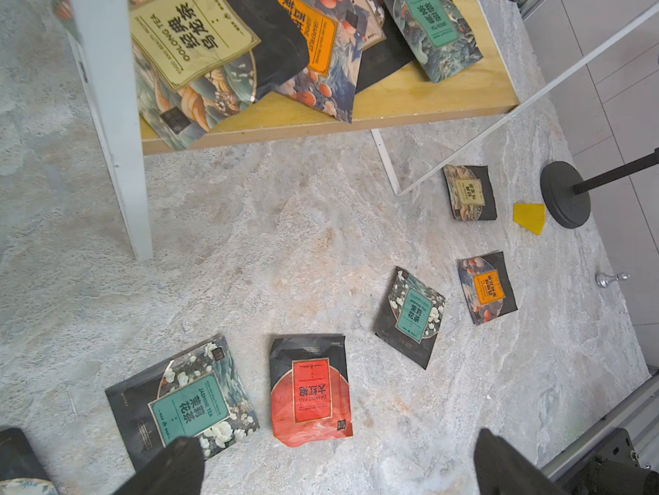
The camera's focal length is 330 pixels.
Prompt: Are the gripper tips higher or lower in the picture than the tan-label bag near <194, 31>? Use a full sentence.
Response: The gripper tips are lower in the picture.

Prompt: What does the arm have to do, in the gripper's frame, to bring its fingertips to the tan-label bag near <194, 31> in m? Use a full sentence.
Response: Measured from the fingertips in the gripper frame, the tan-label bag near <194, 31> lies 0.065 m left, 0.108 m up and 0.112 m forward.

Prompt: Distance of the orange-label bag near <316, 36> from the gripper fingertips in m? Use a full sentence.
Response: The orange-label bag near <316, 36> is located 0.183 m from the end effector's fingertips.

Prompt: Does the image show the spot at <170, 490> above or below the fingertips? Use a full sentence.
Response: In the image, the spot at <170, 490> is below the fingertips.

